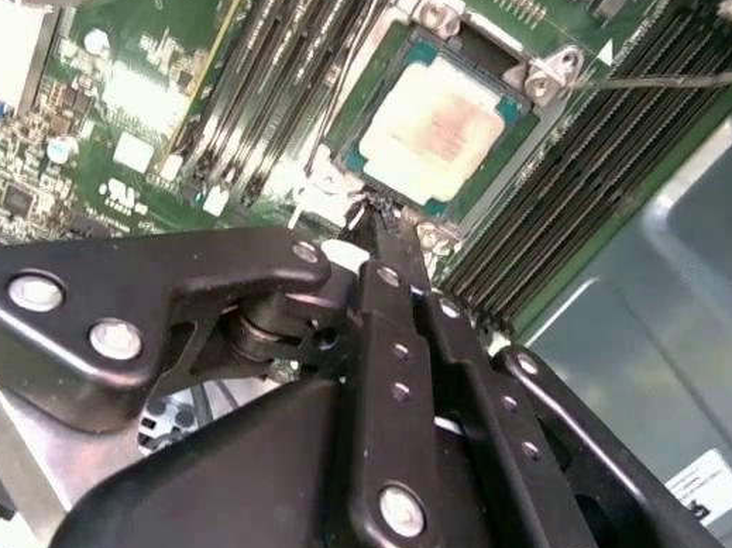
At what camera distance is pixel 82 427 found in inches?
2.69

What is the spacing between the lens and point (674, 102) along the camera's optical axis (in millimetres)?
209

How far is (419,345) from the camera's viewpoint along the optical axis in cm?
10.3

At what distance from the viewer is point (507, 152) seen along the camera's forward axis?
220mm

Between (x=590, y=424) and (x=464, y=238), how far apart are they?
0.130 meters

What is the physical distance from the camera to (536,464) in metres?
0.086

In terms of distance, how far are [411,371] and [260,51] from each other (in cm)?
14.9

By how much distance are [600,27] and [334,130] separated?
0.100 m

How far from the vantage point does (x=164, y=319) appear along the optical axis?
0.258 ft

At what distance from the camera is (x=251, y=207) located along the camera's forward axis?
228 mm

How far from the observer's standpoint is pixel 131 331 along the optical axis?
0.072 meters

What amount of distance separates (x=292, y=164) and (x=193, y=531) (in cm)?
17.8

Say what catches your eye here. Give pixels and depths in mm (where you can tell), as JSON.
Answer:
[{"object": "cpu", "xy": [437, 119], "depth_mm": 205}, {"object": "thin metal lever", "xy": [667, 81]}]

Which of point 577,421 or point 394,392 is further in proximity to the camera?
point 577,421

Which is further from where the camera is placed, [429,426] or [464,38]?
[464,38]

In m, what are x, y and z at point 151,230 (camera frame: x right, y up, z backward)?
(-0.092, 0.019, -0.237)

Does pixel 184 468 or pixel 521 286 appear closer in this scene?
pixel 184 468

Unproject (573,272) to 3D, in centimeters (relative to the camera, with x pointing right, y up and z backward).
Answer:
(8.9, 0.1, -24.6)
